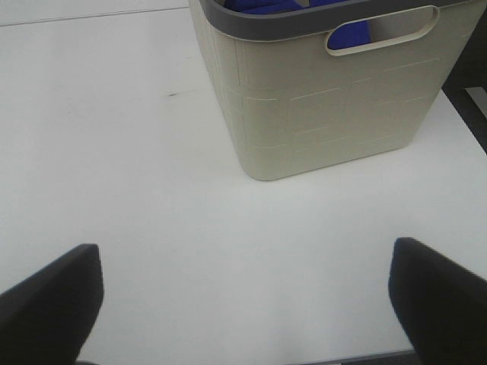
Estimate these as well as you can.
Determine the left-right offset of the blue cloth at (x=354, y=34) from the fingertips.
My estimate is 5.7 in to the right.
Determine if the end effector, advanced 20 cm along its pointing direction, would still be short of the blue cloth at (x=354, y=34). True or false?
True
